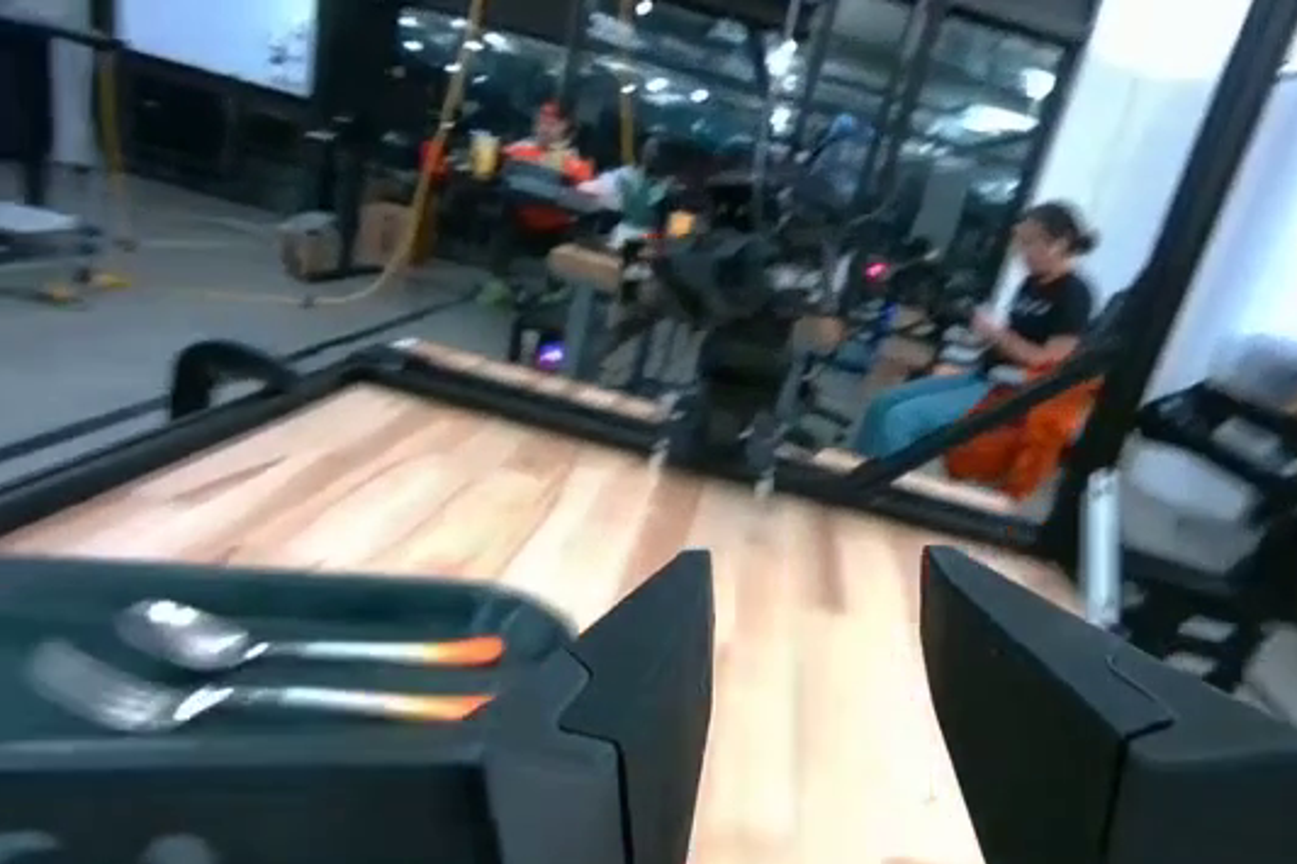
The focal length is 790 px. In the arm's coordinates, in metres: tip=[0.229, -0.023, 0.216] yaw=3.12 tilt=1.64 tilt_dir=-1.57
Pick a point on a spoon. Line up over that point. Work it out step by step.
Spoon: at (273, 646)
Spot straight below the gripper: below the picture
Error right in the picture ≈ -0.193 m
Error up in the picture ≈ 0.249 m
Picture right, in the arm's axes = (cos(yaw), sin(yaw)) = (cos(3.12), sin(3.12)) = (-1.000, 0.022)
Picture up, in the arm's axes = (-sin(yaw), cos(yaw)) = (-0.022, -1.000)
Move = error right × picture right + error up × picture up = -0.193 × (-1.000, 0.022) + 0.249 × (-0.022, -1.000) = (0.188, -0.253) m
Target = tip + move = (0.229, -0.023) + (0.188, -0.253) = (0.417, -0.276) m
Length of the move = √(0.188² + (-0.253)²) = 0.315 m
Lined up to begin with (within 0.02 m)? 0.315 ≥ 0.02, so no
